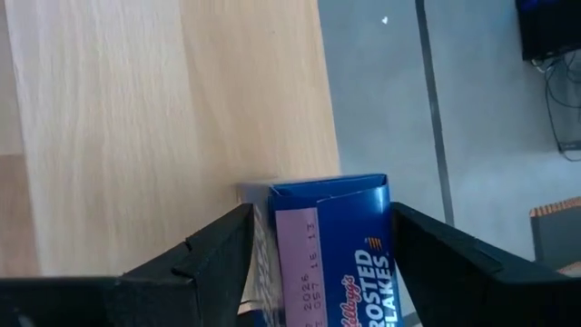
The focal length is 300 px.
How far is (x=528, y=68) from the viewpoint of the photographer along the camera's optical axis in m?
2.129

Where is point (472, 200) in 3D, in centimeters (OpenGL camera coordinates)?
(109.5, -23.0, -181.1)

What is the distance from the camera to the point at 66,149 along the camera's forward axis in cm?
16.3

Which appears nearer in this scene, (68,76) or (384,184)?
(384,184)

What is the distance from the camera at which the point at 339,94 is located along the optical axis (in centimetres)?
144.1

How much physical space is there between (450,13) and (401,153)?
0.995 meters

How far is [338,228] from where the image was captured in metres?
0.088

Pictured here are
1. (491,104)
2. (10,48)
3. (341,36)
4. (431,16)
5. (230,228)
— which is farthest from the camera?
(491,104)

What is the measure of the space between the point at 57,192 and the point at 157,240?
0.194ft

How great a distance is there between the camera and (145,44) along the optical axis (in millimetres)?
182

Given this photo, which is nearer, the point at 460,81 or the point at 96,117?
the point at 96,117

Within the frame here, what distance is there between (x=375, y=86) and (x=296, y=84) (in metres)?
1.424

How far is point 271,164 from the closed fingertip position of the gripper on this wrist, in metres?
0.107

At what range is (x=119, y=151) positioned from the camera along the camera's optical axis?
17.3 cm

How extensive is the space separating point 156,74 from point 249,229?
13.7cm

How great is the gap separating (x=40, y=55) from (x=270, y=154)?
0.468 feet

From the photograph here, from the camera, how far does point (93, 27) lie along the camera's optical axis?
171 mm

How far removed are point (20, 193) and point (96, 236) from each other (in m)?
0.172

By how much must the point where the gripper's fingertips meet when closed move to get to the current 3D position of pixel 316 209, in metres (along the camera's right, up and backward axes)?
(-0.004, 0.005, 0.021)

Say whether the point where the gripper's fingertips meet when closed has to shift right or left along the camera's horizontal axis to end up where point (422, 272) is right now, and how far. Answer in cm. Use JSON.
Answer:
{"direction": "right", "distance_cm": 2.5}

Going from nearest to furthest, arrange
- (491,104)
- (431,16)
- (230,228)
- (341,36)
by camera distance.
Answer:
(230,228) → (341,36) → (431,16) → (491,104)

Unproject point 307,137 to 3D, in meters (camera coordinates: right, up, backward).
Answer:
(0.009, 0.019, -0.223)

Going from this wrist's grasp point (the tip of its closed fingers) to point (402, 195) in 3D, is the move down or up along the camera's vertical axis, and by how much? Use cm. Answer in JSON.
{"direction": "down", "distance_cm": 15.6}

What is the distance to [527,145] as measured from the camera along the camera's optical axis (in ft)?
6.820

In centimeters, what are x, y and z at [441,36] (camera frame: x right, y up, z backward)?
(88.5, 76.7, -177.2)

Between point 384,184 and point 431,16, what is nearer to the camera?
point 384,184

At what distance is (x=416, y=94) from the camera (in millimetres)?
1658
